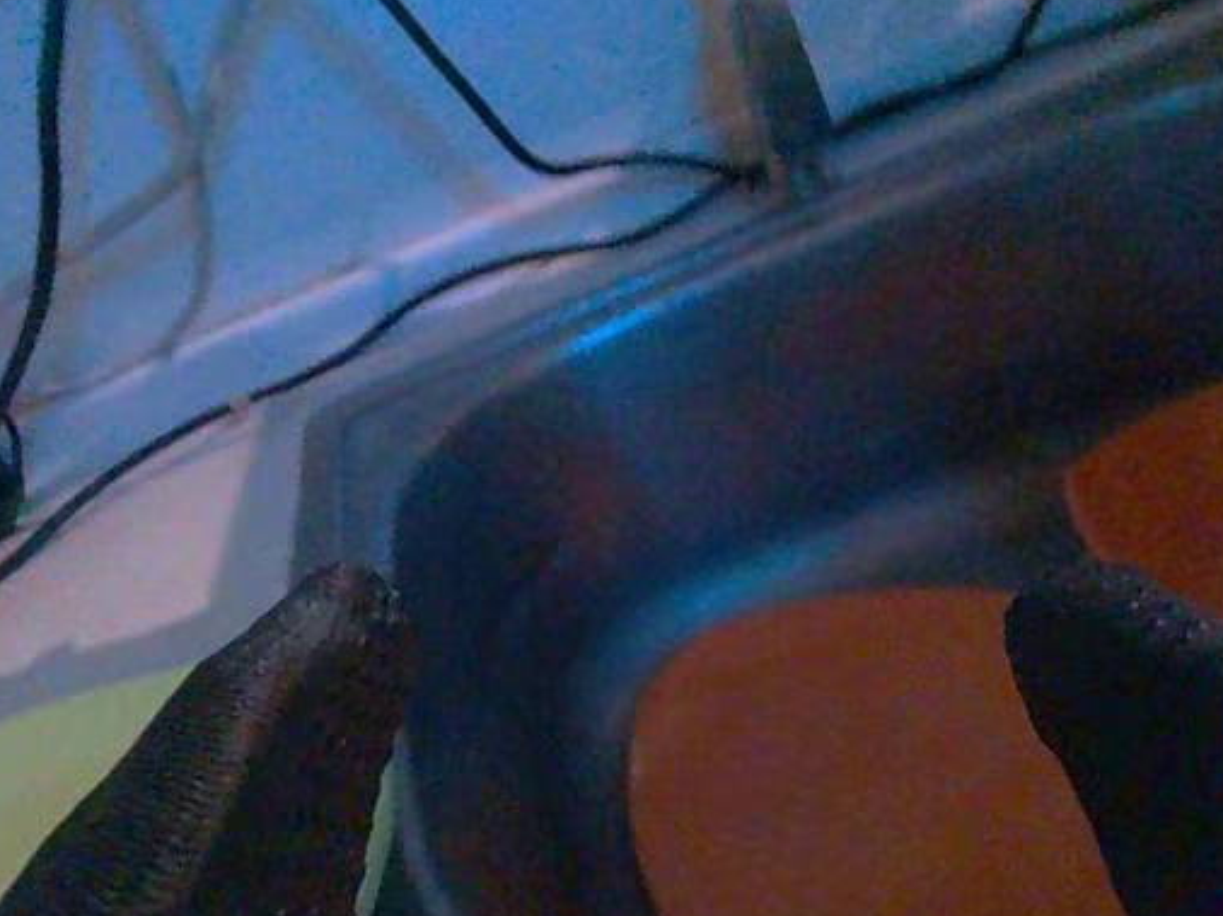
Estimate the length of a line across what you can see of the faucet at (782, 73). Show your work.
Real size ≈ 2.8 cm
Edge pixels: (748, 80), (809, 68)
Size in the image = sqrt((809 - 748)^2 + (80 - 68)^2) = 62 px
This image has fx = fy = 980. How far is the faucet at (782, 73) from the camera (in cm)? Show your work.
Distance from the camera = focal length * real size / size in the image = 980 * 2.8 / 62 = 44.3 cm
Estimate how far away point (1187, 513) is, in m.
0.44
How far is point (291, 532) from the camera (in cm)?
36.1
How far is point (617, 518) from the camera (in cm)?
45.7
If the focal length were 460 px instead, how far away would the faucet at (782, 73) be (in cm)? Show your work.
Distance from the camera = focal length * real size / size in the image = 460 * 2.8 / 62 = 20.8 cm
